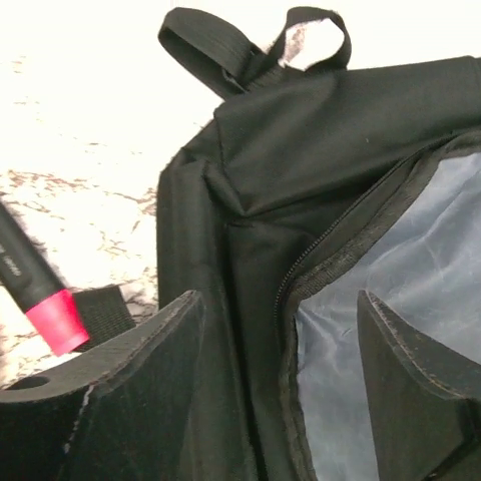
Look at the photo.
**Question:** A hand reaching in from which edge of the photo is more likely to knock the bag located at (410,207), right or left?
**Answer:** right

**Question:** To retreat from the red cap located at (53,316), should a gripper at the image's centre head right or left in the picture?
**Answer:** right

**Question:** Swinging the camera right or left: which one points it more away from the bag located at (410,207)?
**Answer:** left

